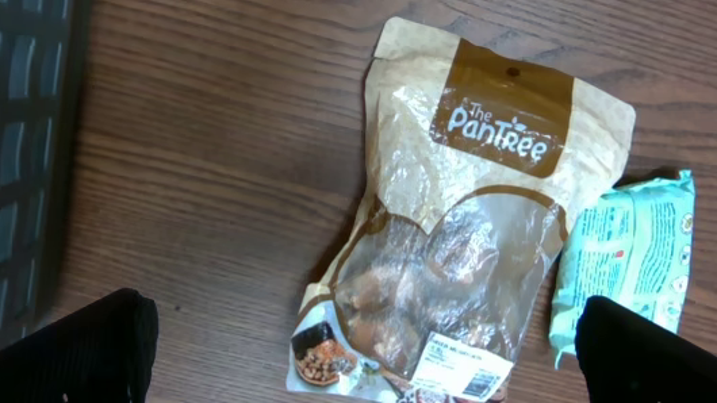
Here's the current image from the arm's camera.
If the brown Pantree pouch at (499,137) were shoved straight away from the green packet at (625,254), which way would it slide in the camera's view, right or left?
Left.

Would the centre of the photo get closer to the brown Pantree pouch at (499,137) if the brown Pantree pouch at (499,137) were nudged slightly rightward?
No.

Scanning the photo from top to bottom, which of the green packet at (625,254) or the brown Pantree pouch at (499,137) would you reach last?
The green packet.

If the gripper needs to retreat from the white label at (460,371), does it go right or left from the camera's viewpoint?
Left.

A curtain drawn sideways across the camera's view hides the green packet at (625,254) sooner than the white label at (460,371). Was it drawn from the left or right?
Right.

